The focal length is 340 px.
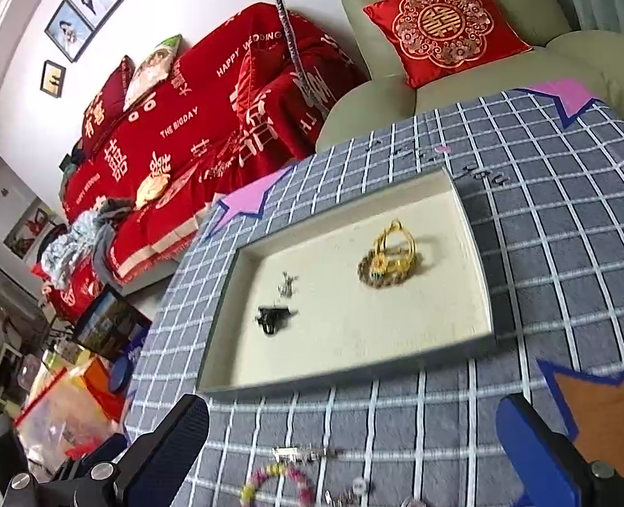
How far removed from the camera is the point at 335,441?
0.784 feet

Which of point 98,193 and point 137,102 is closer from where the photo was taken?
point 137,102

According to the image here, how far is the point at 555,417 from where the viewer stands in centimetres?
15.9

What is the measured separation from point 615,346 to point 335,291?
0.865 feet

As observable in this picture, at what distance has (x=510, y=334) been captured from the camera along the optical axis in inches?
8.57

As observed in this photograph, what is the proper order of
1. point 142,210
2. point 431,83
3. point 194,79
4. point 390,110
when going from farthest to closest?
point 142,210 → point 194,79 → point 431,83 → point 390,110

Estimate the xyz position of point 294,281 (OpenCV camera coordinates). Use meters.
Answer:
(-0.020, 0.032, 0.395)

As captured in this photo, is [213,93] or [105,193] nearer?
[213,93]

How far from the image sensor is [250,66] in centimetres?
106.1

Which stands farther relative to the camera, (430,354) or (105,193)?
(105,193)

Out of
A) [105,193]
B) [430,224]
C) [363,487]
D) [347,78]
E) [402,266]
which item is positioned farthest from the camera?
[105,193]

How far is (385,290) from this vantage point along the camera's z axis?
31.1 cm

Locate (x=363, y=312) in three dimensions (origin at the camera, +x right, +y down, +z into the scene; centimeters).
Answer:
(4.7, 5.4, 30.7)

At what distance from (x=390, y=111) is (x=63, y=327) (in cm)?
290.1

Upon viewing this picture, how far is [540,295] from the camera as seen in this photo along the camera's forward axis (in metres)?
0.222

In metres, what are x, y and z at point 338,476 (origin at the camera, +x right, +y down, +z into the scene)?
(0.017, 0.166, 0.217)

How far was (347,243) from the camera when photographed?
38.8 centimetres

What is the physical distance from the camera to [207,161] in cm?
137.0

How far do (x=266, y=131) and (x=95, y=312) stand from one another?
707 millimetres

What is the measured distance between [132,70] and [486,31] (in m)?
1.976

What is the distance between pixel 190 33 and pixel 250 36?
0.531 meters

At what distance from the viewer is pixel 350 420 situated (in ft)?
0.802

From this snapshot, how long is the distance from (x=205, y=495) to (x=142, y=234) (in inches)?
59.02
